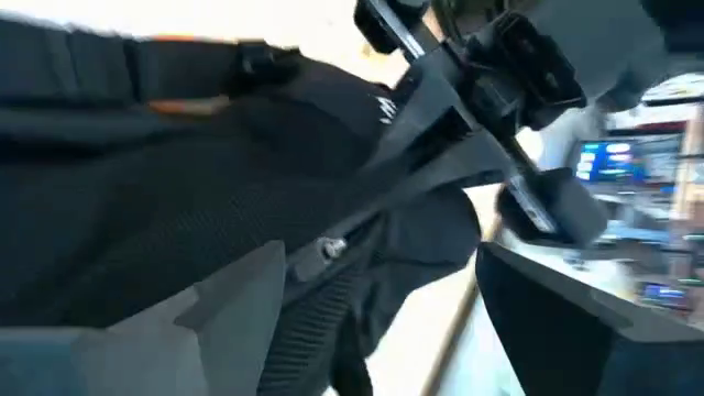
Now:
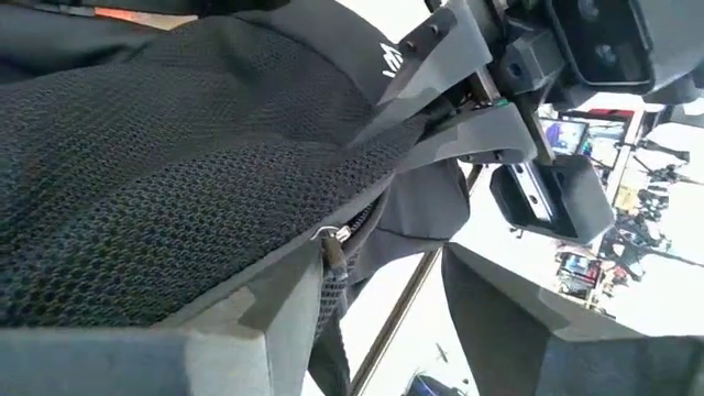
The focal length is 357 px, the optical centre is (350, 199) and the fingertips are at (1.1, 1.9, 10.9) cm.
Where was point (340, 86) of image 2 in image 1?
[343, 135]
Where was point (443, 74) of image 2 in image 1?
[424, 115]
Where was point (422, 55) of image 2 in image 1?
[405, 103]
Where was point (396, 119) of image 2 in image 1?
[390, 155]
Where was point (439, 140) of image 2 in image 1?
[431, 169]
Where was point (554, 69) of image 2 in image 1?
[516, 97]
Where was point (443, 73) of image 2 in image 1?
[424, 114]
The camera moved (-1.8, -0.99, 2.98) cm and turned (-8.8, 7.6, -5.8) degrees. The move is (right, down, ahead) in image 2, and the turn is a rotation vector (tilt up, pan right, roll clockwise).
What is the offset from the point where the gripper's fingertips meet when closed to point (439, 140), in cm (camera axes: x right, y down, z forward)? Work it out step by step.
Match in image 1: (431, 169)
Lens distortion: small
With the camera's turn undone = (431, 169) rotated by (8.8, -7.6, 5.8) degrees = (389, 120)
Parallax in x = 389 - 439 = -50 px
Pixels from centre = 389 - 350 = 39 px
Depth = (focal length · move right - pixels from centre · move ahead) / parallax = (357 · (-1.8) - 39 · 2.98) / (-50) = (-642.6 - 116.22) / (-50) = -758.82 / (-50) = 15.2 cm
Right of the camera = (x - centre x) · depth / focal length = (439 - 350) · 15.2 / 357 = 3.8 cm
Down from the camera = (y - centre y) · depth / focal length = (140 - 199) · 15.2 / 357 = -2.5 cm
From the fingertips = (right, down, depth) - fingertips = (3.8, -2.5, 15.2) - (1.1, 1.9, 10.9) = (2.7, -4.4, 4.3) cm
Would the fingertips close on that exact spot? no
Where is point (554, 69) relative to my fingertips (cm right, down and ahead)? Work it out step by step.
Match in image 1: (516, 97)
Lens distortion: small
With the camera's turn undone = (516, 97) rotated by (8.8, -7.6, 5.8) degrees = (480, 57)
Parallax in x = 480 - 554 = -74 px
Pixels from centre = 480 - 350 = 130 px
Depth = (focal length · move right - pixels from centre · move ahead) / parallax = (357 · (-1.8) - 130 · 2.98) / (-74) = (-642.6 - 387.4) / (-74) = -1030 / (-74) = 13.9 cm
Right of the camera ≈ 8.1 cm
Down from the camera ≈ -5.1 cm
From the fingertips = (right, down, depth) - fingertips = (8.1, -5.1, 13.9) - (1.1, 1.9, 10.9) = (7.0, -7.0, 3.0) cm
Would the fingertips close on that exact spot? no
